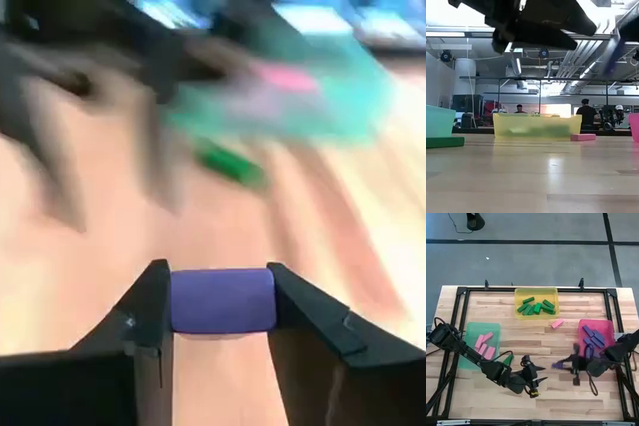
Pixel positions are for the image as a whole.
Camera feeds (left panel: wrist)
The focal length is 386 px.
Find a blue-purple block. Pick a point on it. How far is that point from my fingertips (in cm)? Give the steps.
Where the fingertips would meet: pixel (235, 278), depth ≈ 10.9 cm
Blue-purple block: pixel (219, 310), depth ≈ 8.2 cm
Forward = object depth − fingertip depth = 8.2 − 10.9 = -2.7 cm
Right of the fingertips ≈ -0.6 cm
Down from the fingertips ≈ 0.2 cm
Distance = √(forward² + right² + down²) = √((-2.7)² + (-0.6)² + 0.2²) = 2.8 cm
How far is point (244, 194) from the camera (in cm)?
37.3
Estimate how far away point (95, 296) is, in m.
0.281
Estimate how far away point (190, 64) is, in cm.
17.9
